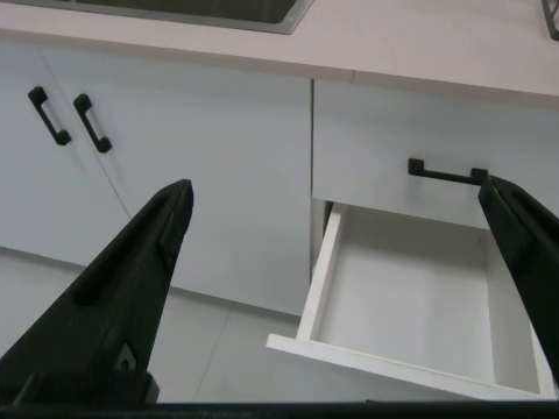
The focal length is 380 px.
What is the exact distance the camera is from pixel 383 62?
419mm

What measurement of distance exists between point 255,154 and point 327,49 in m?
0.184

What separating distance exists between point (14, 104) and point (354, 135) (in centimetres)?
55.0

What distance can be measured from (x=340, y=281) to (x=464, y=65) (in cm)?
42.3

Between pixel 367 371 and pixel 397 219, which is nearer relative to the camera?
pixel 367 371

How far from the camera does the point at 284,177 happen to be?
22.91 inches

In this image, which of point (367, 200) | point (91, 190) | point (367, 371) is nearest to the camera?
point (367, 371)

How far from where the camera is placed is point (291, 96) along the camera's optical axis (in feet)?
1.540

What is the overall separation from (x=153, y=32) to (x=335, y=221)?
0.370 metres

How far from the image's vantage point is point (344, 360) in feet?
1.436

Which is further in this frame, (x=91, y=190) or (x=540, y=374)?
(x=91, y=190)

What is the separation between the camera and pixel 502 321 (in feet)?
1.921

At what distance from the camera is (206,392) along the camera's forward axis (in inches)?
35.55

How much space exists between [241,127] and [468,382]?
42.8 cm

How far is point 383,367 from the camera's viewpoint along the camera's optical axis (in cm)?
42.9

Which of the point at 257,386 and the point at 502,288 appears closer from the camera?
the point at 502,288

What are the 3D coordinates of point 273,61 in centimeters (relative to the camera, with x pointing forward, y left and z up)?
(43.1, 0.6, 16.6)

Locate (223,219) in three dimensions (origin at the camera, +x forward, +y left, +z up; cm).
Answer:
(70.8, 10.1, -1.9)

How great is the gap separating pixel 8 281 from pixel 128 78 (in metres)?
0.910

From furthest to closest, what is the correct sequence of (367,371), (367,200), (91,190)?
(91,190), (367,200), (367,371)

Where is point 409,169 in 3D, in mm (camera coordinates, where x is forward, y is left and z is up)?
(489, -171, 53)

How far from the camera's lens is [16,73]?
593 millimetres

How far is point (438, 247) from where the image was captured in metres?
0.732
